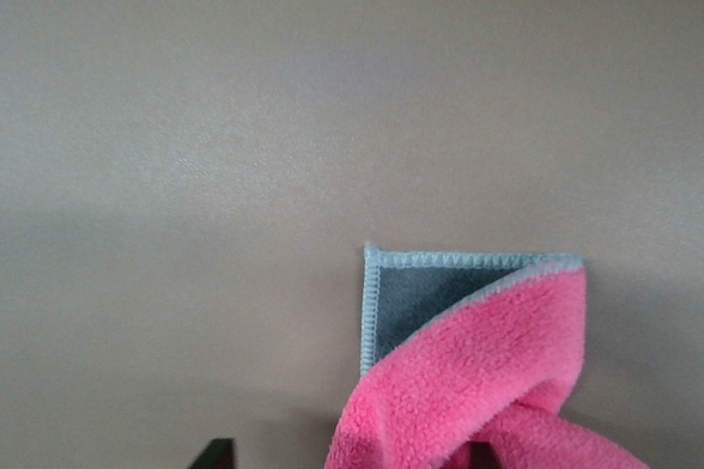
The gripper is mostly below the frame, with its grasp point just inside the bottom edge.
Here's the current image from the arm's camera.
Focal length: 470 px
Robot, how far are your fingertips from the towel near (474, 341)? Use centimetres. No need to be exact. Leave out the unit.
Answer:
6
